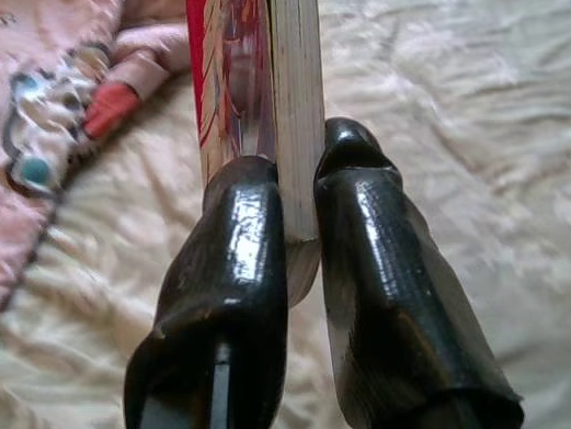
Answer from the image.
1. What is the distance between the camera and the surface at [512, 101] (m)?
0.464
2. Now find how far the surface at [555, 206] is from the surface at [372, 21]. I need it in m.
0.370
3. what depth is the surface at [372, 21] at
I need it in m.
0.605
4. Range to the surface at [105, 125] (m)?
0.454
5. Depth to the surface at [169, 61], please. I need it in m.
0.516
